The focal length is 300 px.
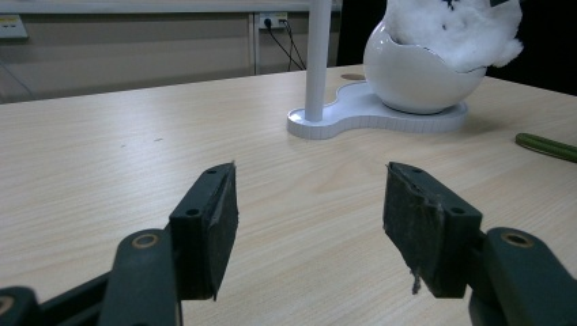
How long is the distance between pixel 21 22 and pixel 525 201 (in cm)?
153.9

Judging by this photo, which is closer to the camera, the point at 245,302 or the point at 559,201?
the point at 245,302

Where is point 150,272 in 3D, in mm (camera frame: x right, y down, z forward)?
(-27, 21, 57)

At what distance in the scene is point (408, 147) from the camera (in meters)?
0.30

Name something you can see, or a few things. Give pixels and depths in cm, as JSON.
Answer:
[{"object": "white bowl", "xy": [414, 75], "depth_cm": 30.2}]

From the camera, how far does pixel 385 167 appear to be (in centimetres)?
26.2

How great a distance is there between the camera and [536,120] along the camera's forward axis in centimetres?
37.6

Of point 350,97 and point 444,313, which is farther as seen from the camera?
point 350,97

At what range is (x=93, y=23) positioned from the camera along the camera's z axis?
3.887 feet

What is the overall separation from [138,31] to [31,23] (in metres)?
0.36

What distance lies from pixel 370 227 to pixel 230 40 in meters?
1.51

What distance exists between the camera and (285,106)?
39.4 cm

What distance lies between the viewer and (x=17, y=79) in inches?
45.31

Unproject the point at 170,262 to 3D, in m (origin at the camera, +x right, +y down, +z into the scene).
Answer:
(-0.024, 0.020, 0.060)

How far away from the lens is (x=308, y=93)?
1.006 feet

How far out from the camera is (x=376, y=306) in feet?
0.47

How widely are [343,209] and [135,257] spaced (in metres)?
0.16

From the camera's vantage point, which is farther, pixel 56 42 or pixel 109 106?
pixel 56 42
